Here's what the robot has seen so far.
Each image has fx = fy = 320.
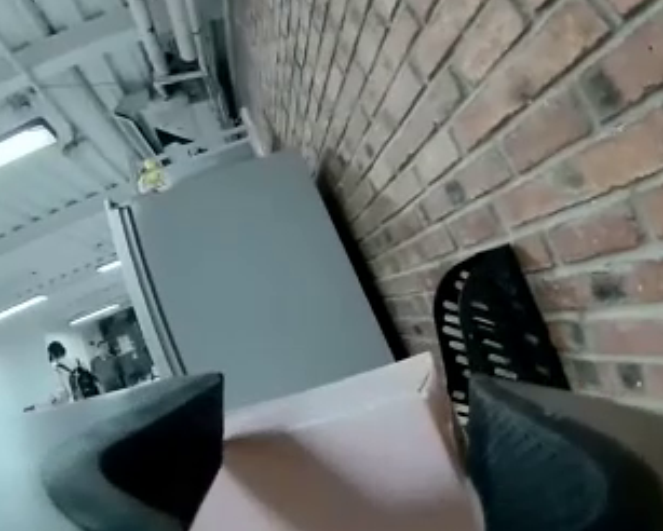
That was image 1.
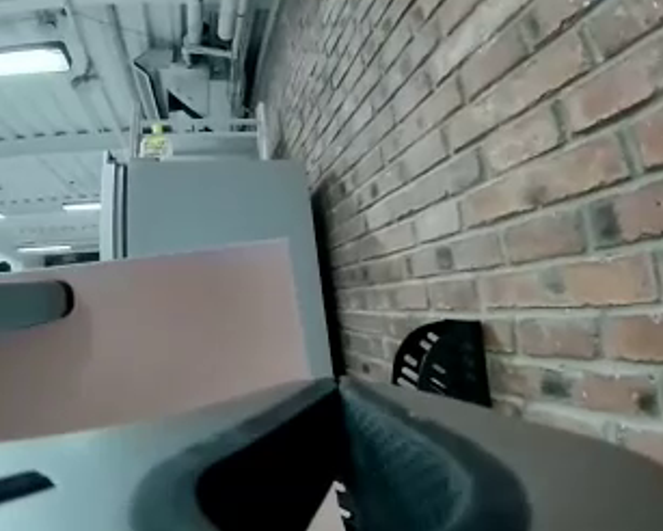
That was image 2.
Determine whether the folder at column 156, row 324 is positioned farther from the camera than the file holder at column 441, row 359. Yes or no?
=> No.
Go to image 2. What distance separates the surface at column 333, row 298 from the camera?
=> 100.0 cm.
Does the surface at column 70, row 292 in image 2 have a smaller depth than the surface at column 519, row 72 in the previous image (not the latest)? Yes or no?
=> Yes.
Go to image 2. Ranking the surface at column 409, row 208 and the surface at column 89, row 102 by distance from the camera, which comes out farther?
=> The surface at column 89, row 102.
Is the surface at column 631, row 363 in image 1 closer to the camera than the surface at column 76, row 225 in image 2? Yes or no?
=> Yes.
